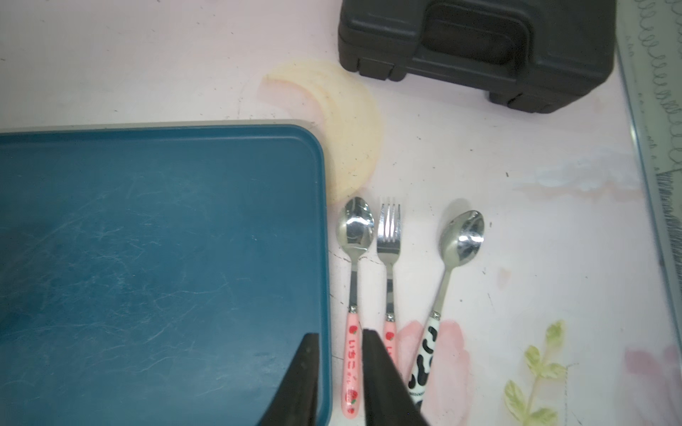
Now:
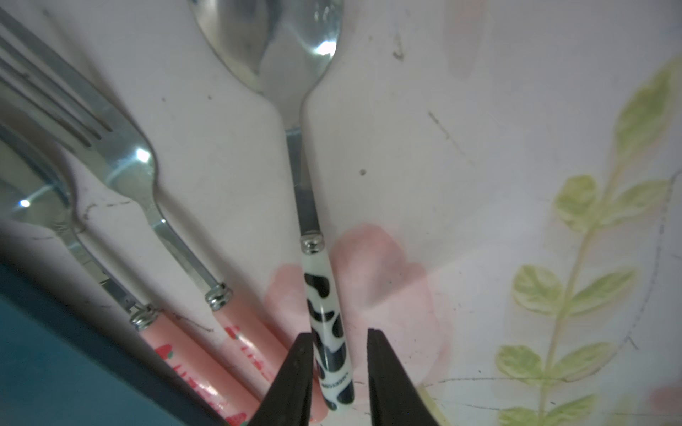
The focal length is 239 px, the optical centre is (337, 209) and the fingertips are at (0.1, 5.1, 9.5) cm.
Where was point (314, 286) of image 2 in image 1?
[432, 333]
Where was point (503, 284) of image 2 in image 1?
[500, 386]
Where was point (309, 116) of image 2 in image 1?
[451, 274]
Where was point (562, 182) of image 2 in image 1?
[527, 345]
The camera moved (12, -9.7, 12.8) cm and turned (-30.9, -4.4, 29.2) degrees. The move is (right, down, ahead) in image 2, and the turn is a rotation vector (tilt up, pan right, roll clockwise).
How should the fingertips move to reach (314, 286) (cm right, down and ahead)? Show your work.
In image 1: (432, 333)
Lens distortion: small
Corrected for the turn = (432, 333) rotated by (30.9, 4.4, -29.2) degrees = (462, 138)
Shift in x = 462 - 314 = 148 px
Pixels from centre = 462 - 337 = 125 px
Depth = (focal length * move right - pixels from centre * move ahead) / shift = (239 * 12 - 125 * 12.8) / 148 = (2868 - 1600) / 148 = 1268 / 148 = 8.6 cm
Right of the camera ~ -0.8 cm
Down from the camera ~ 2.6 cm
Offset = (right, down, depth) - fingertips = (-0.8, 2.6, 8.6) - (0.1, 5.1, 9.5) = (-0.9, -2.5, -0.9) cm
If I closed now, would that point be between the fingertips? no
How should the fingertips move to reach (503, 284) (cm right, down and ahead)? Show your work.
In image 1: (500, 386)
Lens distortion: small, but non-square pixels can throw off triangulation
Depth by eye ~ 10.2 cm
Right of the camera ~ 7.1 cm
Down from the camera ~ 3.0 cm
Offset = (right, down, depth) - fingertips = (7.1, 3.0, 10.2) - (0.1, 5.1, 9.5) = (7.0, -2.1, 0.7) cm
If I closed now, would that point be between the fingertips? no
